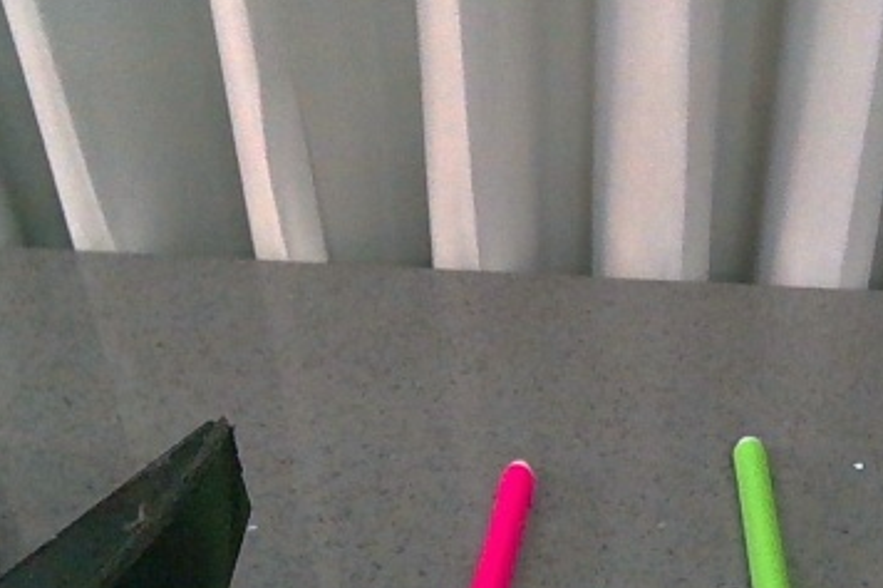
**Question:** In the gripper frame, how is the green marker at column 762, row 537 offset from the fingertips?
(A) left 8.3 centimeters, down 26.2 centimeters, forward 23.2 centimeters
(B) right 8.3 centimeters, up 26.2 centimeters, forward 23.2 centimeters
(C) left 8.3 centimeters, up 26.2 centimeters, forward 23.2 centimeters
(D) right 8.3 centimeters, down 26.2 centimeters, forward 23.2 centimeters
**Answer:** (D) right 8.3 centimeters, down 26.2 centimeters, forward 23.2 centimeters

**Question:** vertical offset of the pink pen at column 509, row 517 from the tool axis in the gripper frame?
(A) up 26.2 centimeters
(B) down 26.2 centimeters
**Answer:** (B) down 26.2 centimeters

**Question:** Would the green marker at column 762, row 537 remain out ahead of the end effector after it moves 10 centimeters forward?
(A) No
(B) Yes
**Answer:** (B) Yes

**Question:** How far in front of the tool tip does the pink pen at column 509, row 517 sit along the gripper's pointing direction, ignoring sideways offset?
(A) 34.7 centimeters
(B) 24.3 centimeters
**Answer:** (B) 24.3 centimeters

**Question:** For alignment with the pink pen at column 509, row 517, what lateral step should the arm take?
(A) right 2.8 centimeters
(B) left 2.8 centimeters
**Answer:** (B) left 2.8 centimeters

